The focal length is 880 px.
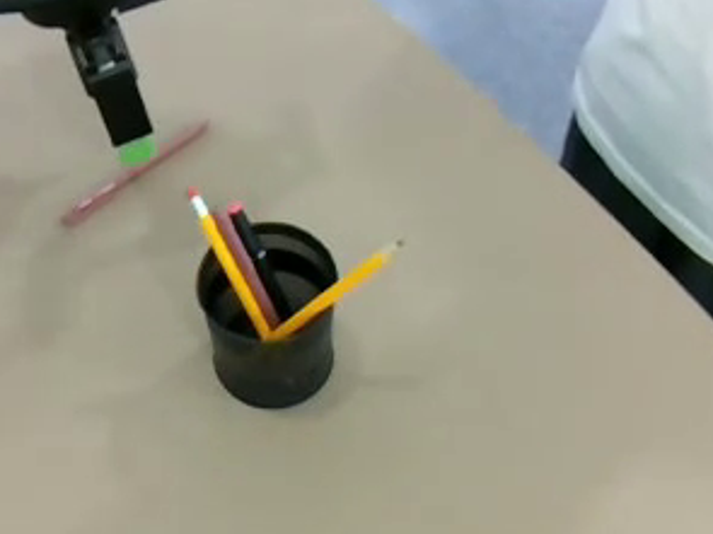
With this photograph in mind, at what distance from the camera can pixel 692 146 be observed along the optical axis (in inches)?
28.74

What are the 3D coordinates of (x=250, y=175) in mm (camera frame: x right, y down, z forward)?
(-81, -72, 673)

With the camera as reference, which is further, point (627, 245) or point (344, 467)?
point (627, 245)

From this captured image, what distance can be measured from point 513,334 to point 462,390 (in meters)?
0.058

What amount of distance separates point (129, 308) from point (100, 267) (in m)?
0.044

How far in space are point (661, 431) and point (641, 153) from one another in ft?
1.049

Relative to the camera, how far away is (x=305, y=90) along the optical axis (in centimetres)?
72.4

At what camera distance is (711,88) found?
2.216 ft

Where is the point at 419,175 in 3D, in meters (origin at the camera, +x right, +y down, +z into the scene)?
(0.049, -0.072, 0.680)

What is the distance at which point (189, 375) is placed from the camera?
0.582 m

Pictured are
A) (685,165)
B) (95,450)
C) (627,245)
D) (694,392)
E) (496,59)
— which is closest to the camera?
(95,450)

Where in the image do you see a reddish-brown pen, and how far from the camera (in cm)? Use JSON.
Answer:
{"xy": [134, 172], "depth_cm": 67.2}

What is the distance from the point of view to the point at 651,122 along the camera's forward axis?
0.767 meters

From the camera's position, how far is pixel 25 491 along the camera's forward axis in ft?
1.746

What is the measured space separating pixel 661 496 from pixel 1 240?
51.4 centimetres

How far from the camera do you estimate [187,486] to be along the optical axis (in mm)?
540

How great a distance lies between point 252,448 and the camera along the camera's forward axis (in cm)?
55.7

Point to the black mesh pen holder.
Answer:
[271, 334]

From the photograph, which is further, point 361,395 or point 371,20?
point 371,20
